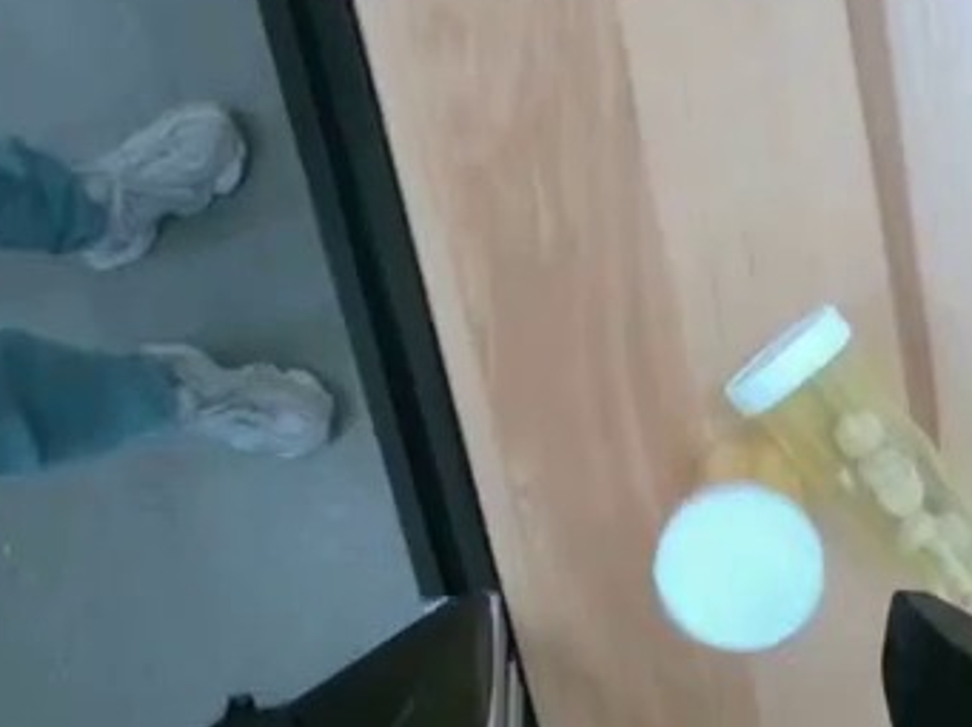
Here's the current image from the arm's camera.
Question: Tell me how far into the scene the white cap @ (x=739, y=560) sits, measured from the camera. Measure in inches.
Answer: about 5.7 inches

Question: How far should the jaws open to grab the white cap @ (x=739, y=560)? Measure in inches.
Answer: about 1.0 inches

